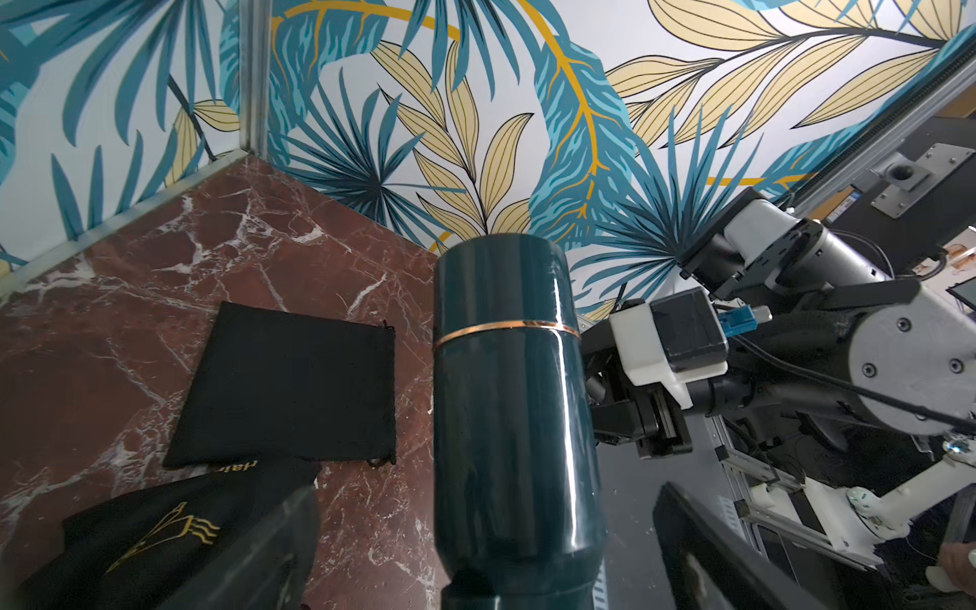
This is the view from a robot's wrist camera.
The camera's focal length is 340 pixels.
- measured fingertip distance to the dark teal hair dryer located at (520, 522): 1.7cm.
